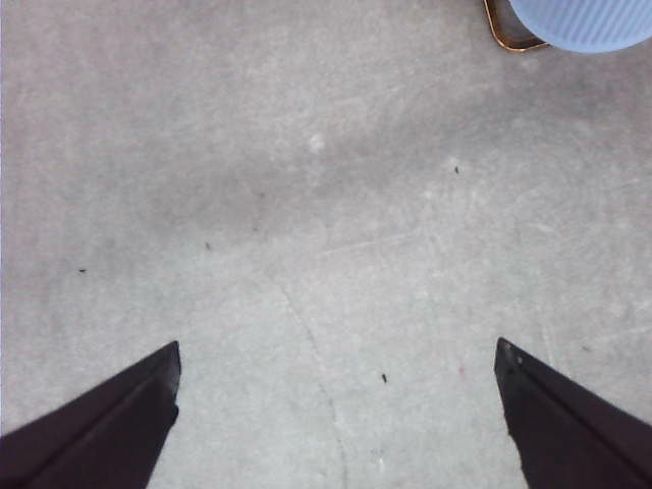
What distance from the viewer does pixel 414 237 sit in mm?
262

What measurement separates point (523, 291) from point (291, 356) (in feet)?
0.444

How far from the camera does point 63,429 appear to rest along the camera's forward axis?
83 millimetres

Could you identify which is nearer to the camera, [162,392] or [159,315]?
[162,392]

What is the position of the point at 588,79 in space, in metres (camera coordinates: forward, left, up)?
(0.259, -0.139, 0.091)

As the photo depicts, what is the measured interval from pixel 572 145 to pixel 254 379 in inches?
8.75

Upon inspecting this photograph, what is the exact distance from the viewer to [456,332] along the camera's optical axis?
262 millimetres

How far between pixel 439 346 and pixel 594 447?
0.180 m

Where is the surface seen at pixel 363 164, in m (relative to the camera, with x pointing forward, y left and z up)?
(0.263, -0.014, 0.045)

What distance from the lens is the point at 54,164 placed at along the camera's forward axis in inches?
10.52

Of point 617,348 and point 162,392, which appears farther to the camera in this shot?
point 617,348

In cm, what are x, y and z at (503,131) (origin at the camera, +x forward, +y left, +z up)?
(26.1, -9.2, 6.3)

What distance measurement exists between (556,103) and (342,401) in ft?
0.677

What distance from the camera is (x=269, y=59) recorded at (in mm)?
264

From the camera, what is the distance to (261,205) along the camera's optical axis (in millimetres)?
265

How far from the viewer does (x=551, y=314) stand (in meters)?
0.260

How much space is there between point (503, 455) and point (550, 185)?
0.503 feet

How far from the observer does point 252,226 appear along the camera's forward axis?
26.5 cm

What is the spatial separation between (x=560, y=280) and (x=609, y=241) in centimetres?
3.4

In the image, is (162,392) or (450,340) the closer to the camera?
(162,392)

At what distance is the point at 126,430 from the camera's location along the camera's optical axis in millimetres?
96
